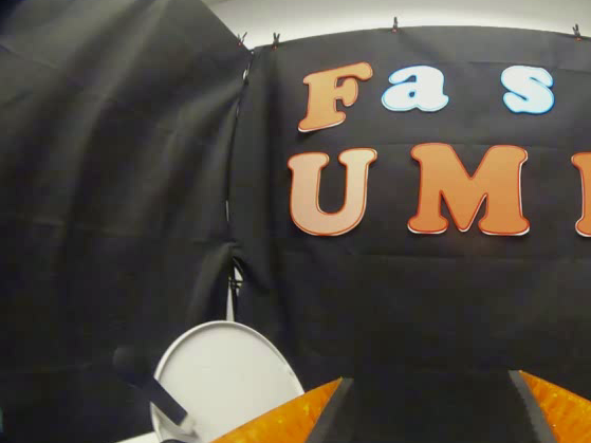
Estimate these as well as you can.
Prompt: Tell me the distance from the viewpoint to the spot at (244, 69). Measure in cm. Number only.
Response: 153.1

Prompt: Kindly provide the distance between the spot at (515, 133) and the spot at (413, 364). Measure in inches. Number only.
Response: 38.2

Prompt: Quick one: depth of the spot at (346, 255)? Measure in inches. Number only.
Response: 46.0

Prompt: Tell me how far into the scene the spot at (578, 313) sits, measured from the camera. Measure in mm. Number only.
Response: 767

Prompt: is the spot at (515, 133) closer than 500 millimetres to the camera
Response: No.

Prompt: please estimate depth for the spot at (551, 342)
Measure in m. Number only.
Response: 0.796

